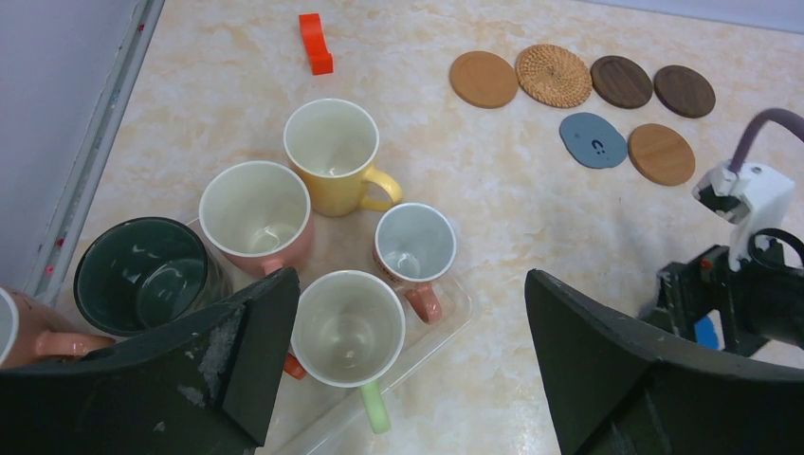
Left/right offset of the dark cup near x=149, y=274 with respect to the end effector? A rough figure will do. Left by 23 centimetres
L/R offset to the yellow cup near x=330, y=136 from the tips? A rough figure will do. Left by 8 centimetres
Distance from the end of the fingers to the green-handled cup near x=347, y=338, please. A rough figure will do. Around 26 centimetres
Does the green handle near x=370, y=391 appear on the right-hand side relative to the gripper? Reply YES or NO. NO
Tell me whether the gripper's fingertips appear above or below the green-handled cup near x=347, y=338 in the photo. Above
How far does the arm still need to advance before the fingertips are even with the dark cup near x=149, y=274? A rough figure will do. Around 12 centimetres
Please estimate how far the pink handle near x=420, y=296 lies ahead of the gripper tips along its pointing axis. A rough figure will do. Around 10 centimetres
